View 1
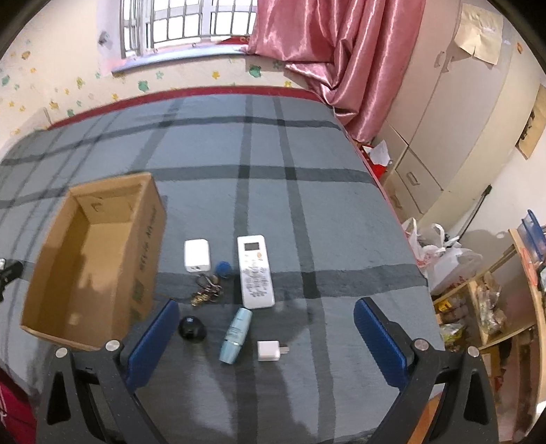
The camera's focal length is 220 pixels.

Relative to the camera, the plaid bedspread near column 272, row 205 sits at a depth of 46.0 cm.
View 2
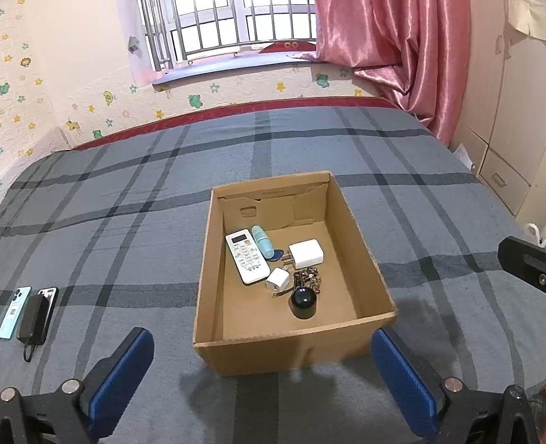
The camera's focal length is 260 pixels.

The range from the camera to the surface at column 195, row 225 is 56.3 cm.
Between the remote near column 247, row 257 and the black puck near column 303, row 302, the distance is 13.8 cm.
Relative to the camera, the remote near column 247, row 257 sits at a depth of 44.6 cm.
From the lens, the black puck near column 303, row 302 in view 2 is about 35.2 cm away.
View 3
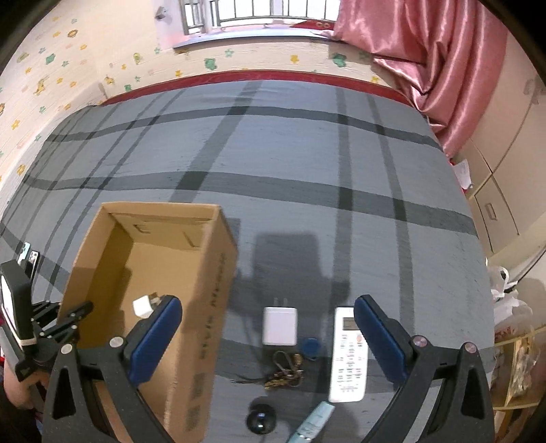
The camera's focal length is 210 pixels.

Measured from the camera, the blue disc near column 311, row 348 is 24.7 cm away.
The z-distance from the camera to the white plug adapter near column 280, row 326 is 24.9 cm.
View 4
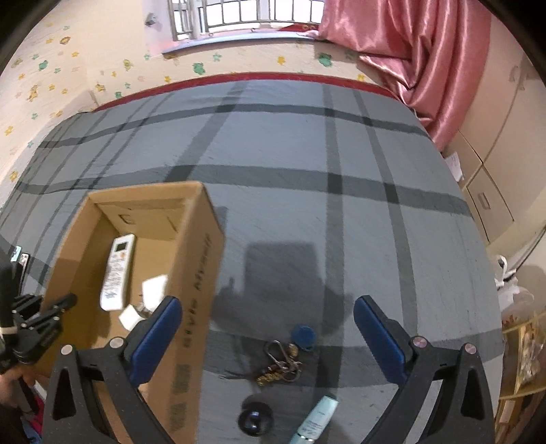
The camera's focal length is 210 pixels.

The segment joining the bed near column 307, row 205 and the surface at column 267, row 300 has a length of 16.7 cm.
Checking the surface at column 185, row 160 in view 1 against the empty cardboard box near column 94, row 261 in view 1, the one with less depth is the empty cardboard box near column 94, row 261 in view 1.
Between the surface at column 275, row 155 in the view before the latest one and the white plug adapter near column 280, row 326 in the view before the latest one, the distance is 34.3 cm.
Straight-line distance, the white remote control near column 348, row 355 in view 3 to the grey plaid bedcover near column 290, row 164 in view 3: 36.4 cm.
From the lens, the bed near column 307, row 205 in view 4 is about 33.7 cm away.
